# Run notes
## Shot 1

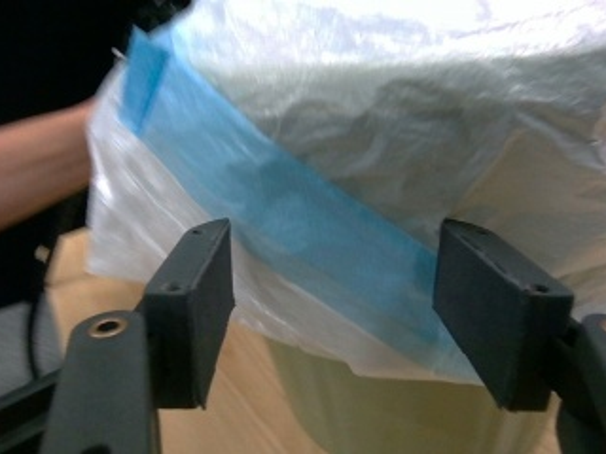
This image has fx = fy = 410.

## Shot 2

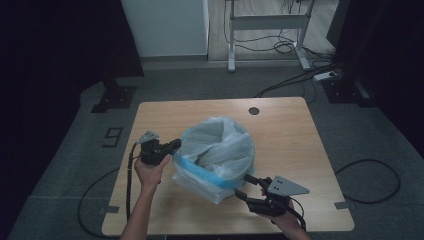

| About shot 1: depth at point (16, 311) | 1082 mm |
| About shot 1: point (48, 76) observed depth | 910 mm |
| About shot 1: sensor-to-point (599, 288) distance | 97 mm |
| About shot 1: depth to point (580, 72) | 76 mm |
